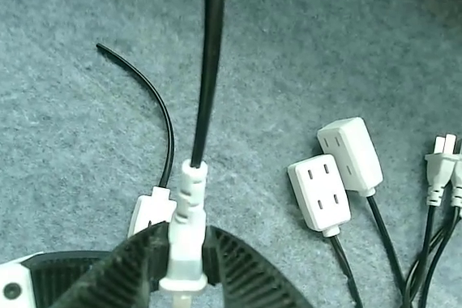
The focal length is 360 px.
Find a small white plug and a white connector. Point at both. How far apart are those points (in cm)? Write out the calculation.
Small white plug: pixel (442, 160), depth ~ 26.4 cm
White connector: pixel (314, 177), depth ~ 25.1 cm
Difference across the image ~ 9.6 cm
Depth difference = 26.4 - 25.1 = 1.3 cm
Straight-line distance = sqrt(difference across the image**2 + depth difference**2) = sqrt(9.6**2 + 1.3**2) = 9.7 cm
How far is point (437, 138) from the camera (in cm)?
27.7
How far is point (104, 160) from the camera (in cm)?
26.0
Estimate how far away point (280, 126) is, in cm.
27.5
